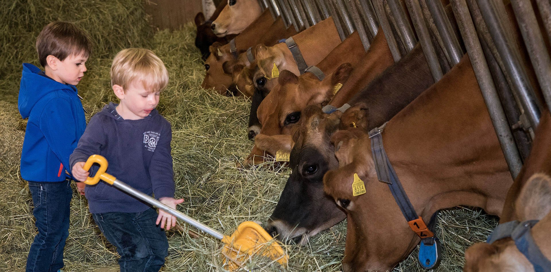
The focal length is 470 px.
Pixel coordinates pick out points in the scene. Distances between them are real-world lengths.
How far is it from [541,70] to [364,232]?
1221mm

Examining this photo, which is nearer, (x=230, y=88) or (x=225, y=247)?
(x=225, y=247)

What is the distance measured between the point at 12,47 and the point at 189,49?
9.70 ft

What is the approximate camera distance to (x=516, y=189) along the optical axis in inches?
73.7

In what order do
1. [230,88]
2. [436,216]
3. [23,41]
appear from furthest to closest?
[23,41] > [230,88] > [436,216]

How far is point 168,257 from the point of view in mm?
3475

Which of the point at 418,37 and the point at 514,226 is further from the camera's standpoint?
the point at 418,37

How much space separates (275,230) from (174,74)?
15.9ft

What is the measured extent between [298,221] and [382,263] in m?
0.64

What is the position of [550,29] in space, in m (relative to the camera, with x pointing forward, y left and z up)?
(2.02, -1.19, 0.46)

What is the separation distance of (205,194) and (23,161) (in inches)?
57.2

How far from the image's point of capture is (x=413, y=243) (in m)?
2.74

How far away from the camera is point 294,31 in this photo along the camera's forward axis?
6.57m

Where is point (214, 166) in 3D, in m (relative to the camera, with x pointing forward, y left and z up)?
(4.40, 0.57, -0.29)

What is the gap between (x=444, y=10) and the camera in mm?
3258

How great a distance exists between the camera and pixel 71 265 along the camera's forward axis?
3.82m

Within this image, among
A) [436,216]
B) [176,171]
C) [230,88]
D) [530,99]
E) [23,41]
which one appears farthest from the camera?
[23,41]

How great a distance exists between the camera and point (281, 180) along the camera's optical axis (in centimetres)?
379

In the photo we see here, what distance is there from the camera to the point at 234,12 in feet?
27.2

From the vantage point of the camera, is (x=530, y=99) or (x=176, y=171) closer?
(x=530, y=99)

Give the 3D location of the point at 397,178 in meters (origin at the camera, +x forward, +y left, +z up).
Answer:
(2.54, -0.66, -0.23)

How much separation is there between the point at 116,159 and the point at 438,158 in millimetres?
1834

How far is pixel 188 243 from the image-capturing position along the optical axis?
3.06 meters
